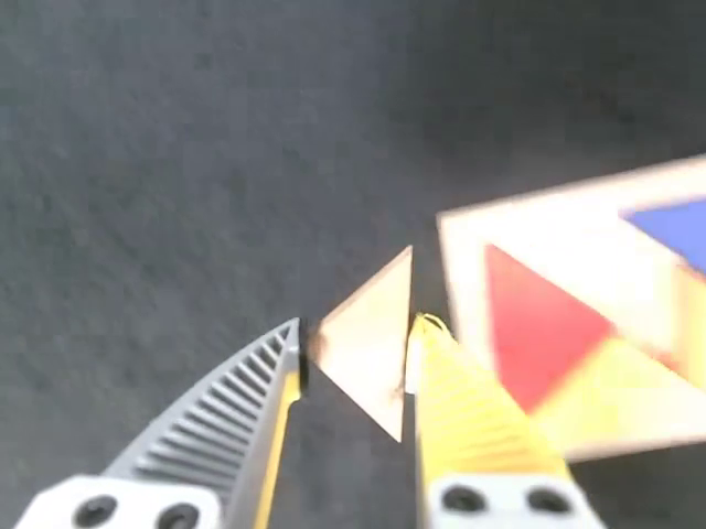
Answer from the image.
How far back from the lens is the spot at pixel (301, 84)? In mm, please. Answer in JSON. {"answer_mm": 165}
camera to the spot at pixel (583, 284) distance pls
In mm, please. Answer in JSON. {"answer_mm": 186}
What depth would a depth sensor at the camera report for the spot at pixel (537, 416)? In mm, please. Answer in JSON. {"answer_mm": 204}
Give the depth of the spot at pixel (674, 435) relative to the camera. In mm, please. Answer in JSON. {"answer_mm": 209}
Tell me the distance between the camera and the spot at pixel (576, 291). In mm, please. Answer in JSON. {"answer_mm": 187}
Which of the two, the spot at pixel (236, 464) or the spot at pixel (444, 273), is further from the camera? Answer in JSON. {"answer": "spot at pixel (444, 273)"}
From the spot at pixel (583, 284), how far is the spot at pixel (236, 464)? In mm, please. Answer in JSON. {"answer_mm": 150}
